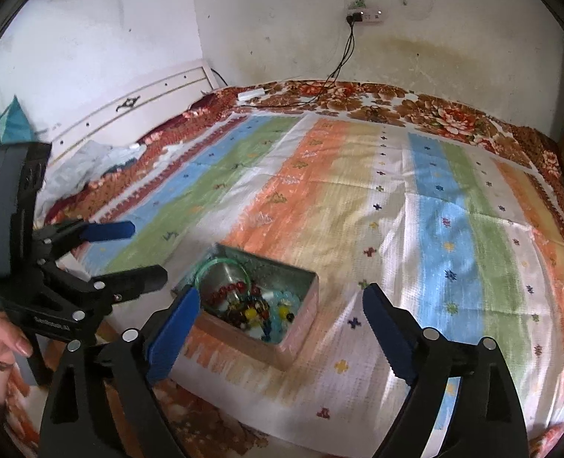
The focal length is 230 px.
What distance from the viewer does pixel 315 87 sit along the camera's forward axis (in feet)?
3.172

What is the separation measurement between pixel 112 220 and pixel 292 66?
1085 mm

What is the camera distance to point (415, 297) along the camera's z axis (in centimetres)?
24.9

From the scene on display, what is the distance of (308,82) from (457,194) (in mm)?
931

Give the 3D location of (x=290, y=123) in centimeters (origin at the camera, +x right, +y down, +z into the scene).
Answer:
(2.8, -36.6, 73.7)

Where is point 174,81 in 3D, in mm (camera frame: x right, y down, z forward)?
(-597, -813, 969)

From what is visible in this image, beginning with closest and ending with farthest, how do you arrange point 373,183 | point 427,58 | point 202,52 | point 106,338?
1. point 106,338
2. point 373,183
3. point 427,58
4. point 202,52

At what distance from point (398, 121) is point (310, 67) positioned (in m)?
0.557

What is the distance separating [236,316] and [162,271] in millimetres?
153

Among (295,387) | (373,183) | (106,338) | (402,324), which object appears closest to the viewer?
(402,324)

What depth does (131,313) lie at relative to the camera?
0.269m

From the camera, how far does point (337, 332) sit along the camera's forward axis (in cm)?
23.5

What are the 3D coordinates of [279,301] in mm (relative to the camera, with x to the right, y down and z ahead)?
(-3, 88, 269)

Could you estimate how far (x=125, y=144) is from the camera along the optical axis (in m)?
0.811

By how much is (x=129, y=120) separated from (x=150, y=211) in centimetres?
72.6

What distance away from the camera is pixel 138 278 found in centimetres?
11.6

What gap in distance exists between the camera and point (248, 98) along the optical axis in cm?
102.2

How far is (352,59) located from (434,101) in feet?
1.399

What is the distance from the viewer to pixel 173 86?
97.0cm

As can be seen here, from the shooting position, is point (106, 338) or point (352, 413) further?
point (106, 338)

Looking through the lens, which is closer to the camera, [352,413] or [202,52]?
[352,413]

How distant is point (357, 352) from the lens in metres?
0.212

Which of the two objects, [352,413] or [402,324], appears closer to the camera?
[402,324]
